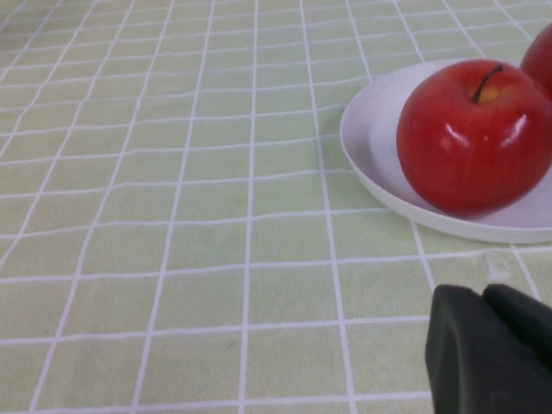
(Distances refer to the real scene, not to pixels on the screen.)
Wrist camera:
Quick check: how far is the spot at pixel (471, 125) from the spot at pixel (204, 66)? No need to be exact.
29 cm
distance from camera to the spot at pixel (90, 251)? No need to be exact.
31 cm
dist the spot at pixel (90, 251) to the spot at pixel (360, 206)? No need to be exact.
16 cm
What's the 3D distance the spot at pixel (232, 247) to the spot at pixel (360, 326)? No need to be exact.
9 cm
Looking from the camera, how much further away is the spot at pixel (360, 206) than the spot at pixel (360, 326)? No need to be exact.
6 cm
